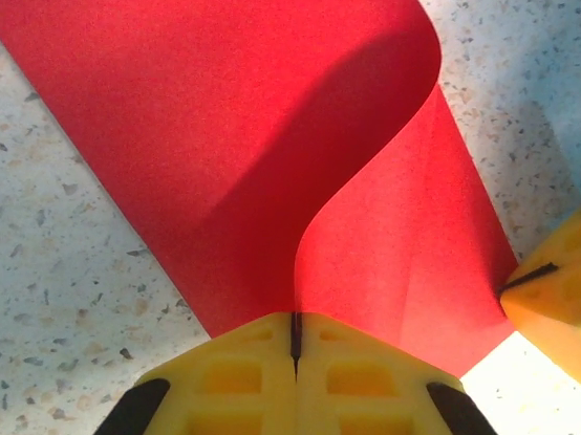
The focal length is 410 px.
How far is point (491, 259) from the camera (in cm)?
13.2
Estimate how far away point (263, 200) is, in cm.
10.7
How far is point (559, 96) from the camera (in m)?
0.14
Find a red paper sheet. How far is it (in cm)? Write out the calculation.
Position in the image: (241, 82)
Endpoints: (125, 215), (419, 7)
Span in pixels = √((419 − 125)² + (215 − 7)²) = 360 px
Real span ≈ 9.9 cm
Depth = focal length × real span ÷ span in pixels = 410 × 9.9 ÷ 360 = 11.3 cm
